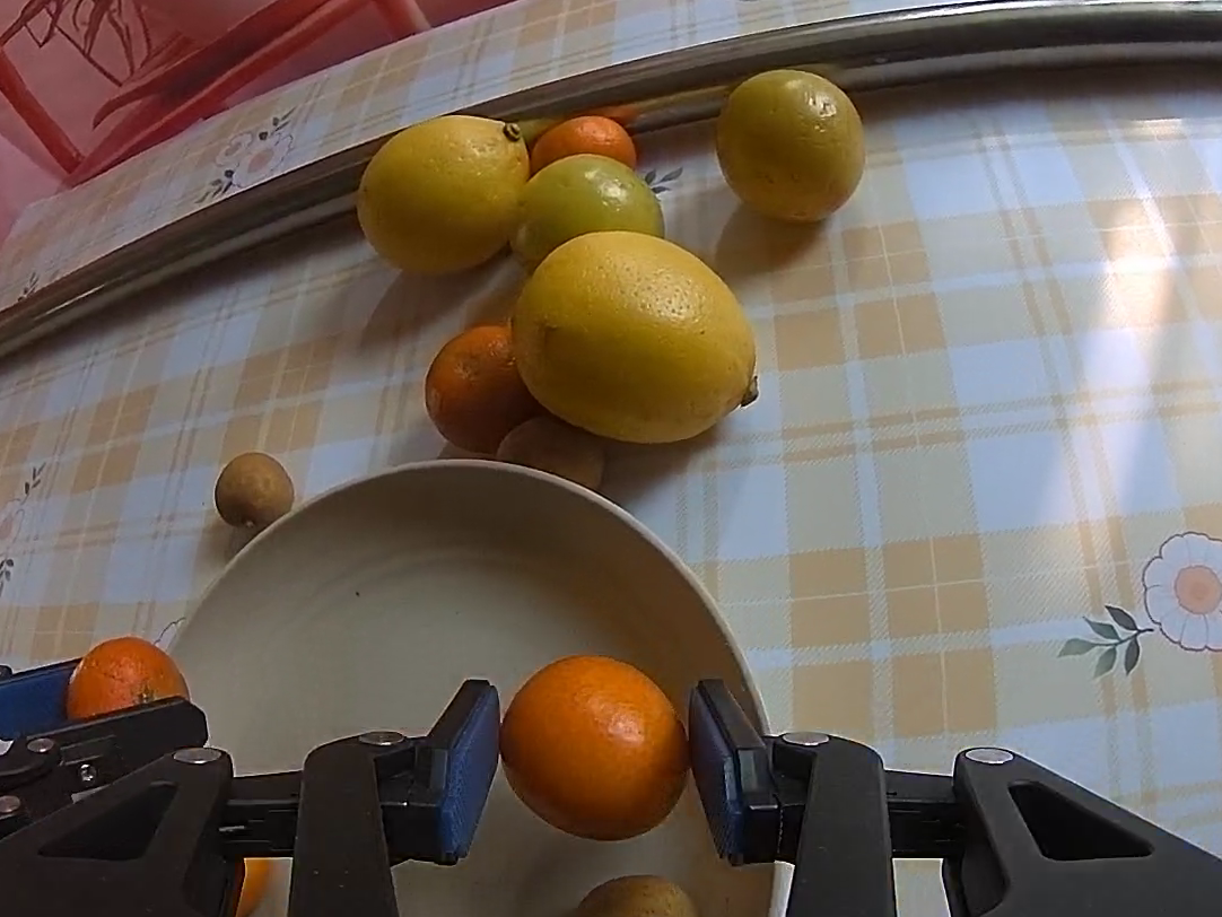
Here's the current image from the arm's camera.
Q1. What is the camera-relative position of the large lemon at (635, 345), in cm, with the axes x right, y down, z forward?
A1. [1.0, -3.8, 19.5]

